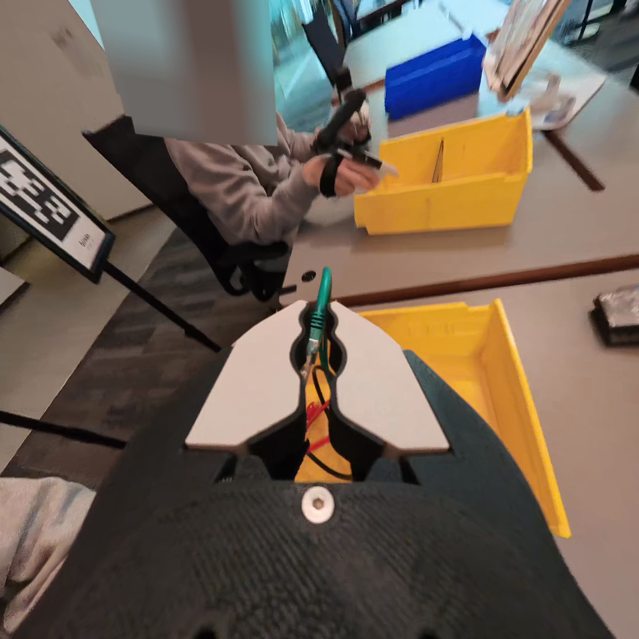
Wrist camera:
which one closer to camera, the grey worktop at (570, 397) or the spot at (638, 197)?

grey worktop at (570, 397)

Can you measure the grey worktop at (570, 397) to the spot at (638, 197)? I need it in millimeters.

371

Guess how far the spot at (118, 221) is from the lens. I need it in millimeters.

4151

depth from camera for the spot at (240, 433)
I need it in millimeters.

67

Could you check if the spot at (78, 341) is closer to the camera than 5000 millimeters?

Yes.

